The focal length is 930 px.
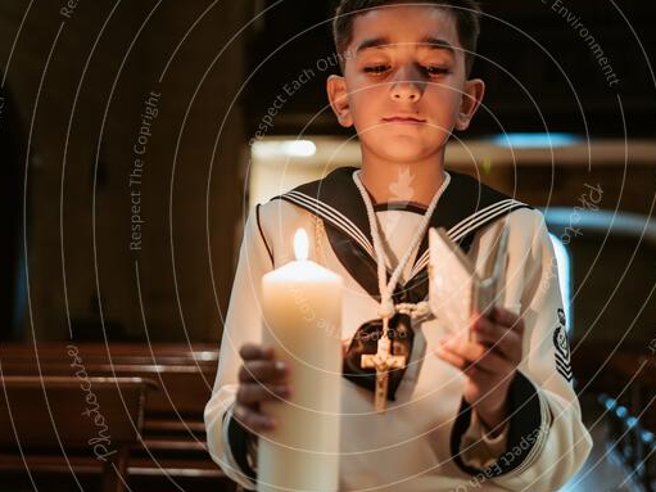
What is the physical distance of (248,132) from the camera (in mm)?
5118

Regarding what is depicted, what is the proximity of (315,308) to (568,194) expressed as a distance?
853 centimetres

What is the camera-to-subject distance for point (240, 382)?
3.36 feet

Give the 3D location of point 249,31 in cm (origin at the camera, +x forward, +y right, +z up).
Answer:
(583, -49, 134)

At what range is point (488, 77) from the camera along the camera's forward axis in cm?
624

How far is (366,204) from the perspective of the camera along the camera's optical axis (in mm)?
1323

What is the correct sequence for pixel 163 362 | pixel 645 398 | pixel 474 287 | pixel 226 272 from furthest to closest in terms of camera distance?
pixel 226 272 → pixel 645 398 → pixel 163 362 → pixel 474 287

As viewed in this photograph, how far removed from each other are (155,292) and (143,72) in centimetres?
196

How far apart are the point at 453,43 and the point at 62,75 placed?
3.06 meters

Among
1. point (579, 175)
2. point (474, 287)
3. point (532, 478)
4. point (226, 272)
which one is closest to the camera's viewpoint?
point (474, 287)

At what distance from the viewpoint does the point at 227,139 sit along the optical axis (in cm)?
569

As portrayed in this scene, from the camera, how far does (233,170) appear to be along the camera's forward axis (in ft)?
16.8

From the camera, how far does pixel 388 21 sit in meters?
1.29

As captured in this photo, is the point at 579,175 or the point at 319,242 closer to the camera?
the point at 319,242

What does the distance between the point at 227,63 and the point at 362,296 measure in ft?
15.7

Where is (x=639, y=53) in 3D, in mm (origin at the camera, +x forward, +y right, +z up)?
(7561, 2601, 1608)

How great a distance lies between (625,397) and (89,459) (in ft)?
9.72

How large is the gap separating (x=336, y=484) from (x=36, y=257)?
353 centimetres

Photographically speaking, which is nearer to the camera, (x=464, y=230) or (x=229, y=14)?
(x=464, y=230)

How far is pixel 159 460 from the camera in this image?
2879mm

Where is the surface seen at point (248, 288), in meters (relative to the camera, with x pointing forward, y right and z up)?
(1.28, -0.11, -0.06)

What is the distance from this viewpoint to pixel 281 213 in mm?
1291
